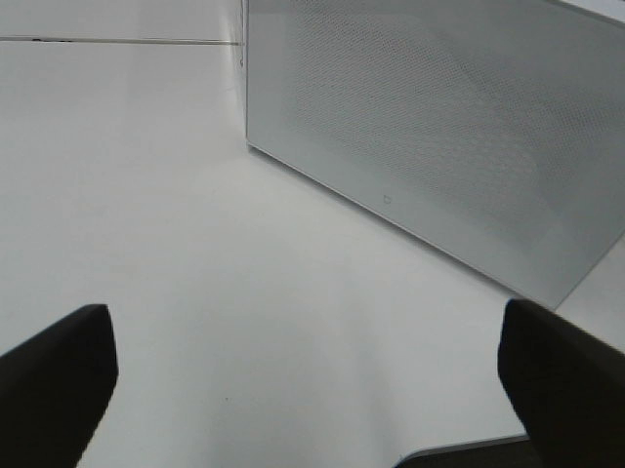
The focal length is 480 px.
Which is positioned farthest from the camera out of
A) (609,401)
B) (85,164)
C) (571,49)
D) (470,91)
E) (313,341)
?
(85,164)

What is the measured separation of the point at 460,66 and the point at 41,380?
0.996ft

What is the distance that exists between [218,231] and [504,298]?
0.264m

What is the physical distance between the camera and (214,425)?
0.336 metres

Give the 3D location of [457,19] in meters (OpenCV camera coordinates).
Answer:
(0.092, -0.121, 0.304)

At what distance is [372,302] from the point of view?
16.21 inches

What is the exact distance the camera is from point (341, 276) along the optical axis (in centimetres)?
42.8

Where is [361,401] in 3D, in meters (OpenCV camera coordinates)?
(0.037, 0.138, 0.355)

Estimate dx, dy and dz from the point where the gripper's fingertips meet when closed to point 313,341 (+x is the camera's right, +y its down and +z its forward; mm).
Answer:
(3, 71, 263)

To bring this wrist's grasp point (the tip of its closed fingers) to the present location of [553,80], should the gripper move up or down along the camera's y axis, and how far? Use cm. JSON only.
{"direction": "up", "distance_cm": 11.1}

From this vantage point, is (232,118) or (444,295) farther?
(232,118)

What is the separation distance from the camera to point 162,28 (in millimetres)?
685

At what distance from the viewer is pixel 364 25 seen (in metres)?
0.347

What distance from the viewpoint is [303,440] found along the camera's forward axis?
1.097 feet

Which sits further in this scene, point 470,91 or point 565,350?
point 470,91

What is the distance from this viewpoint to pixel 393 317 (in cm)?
40.4

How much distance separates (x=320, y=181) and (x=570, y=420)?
0.400 metres

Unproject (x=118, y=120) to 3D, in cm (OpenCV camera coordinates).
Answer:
(-21.6, -10.4, 54.6)

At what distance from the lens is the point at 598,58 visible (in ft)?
0.886

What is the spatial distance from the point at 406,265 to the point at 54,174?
0.357 metres

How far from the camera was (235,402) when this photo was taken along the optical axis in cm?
34.8

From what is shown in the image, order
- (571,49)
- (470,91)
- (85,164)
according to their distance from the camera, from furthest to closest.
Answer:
(85,164) > (470,91) > (571,49)

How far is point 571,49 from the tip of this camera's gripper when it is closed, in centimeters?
24.7

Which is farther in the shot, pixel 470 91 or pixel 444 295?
pixel 444 295

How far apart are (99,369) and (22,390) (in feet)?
0.091

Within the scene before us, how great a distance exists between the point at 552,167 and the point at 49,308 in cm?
39.0

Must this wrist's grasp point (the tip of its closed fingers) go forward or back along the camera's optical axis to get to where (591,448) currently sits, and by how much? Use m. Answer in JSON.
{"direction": "back", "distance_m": 0.033}
